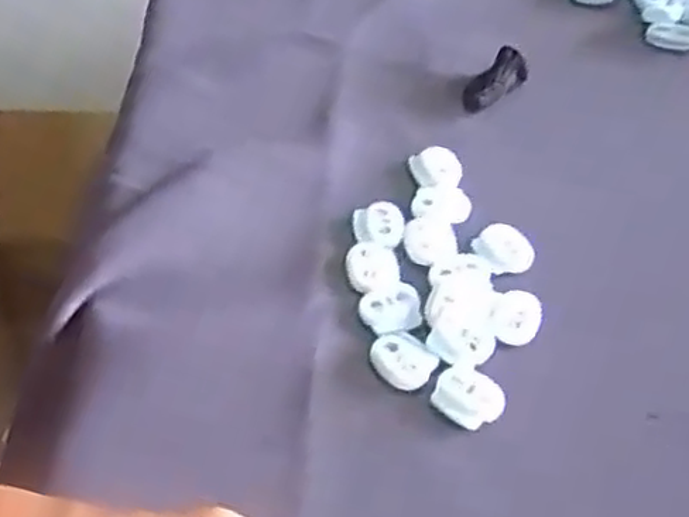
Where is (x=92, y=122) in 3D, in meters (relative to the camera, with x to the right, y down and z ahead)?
(-0.206, -0.111, 0.742)

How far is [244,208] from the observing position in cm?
36.7

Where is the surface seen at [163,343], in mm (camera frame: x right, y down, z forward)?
(-64, 30, 323)

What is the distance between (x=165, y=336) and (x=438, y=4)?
0.23m

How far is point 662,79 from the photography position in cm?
42.3

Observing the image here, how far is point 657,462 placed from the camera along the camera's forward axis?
301 mm

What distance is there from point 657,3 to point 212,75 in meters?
0.21

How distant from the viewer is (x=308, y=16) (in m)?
0.46

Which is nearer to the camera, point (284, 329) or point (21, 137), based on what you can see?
point (284, 329)

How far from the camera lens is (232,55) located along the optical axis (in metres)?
0.43

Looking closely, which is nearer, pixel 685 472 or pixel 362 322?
pixel 685 472

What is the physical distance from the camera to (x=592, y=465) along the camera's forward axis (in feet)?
0.98

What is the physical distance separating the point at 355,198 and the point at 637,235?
0.11m

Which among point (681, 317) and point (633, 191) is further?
point (633, 191)

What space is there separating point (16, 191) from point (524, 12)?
49.9 centimetres

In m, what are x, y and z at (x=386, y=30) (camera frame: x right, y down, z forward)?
(0.020, -0.111, 0.447)

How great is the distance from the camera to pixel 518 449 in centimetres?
30.0

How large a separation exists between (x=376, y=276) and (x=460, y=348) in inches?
1.70

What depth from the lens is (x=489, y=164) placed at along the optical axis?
387 mm

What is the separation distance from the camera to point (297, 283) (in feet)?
1.13

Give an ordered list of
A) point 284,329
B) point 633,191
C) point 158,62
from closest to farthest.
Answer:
point 284,329
point 633,191
point 158,62

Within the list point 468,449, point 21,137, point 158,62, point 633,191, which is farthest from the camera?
point 21,137

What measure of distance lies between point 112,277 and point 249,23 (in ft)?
0.56
